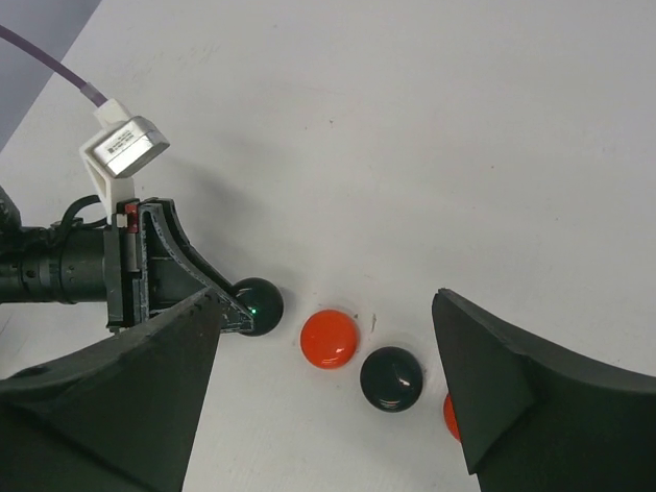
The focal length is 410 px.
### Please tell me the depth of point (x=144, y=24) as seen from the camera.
59.1 centimeters

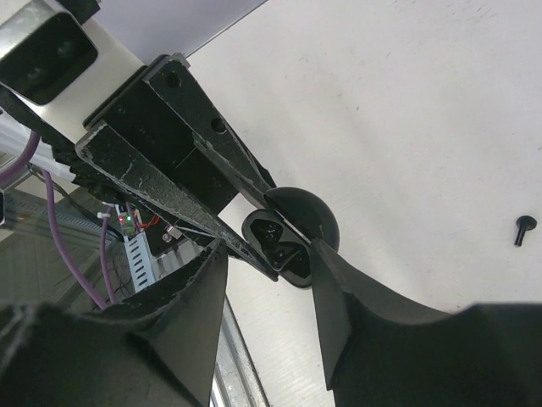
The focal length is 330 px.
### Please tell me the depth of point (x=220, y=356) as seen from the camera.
40.3 centimeters

